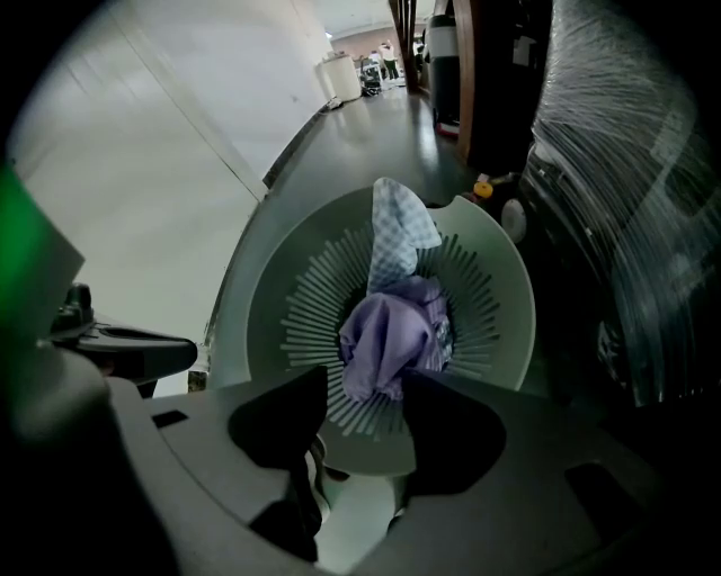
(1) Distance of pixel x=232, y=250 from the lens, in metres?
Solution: 0.759 metres.
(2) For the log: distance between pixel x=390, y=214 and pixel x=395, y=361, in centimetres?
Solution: 21.3 centimetres.
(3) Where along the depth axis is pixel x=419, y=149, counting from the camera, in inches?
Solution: 29.4 inches.
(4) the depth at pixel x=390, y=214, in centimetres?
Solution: 24.5 centimetres.
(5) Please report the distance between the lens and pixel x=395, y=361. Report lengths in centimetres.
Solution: 21.5 centimetres.
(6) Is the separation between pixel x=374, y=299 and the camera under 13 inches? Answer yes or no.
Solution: Yes.
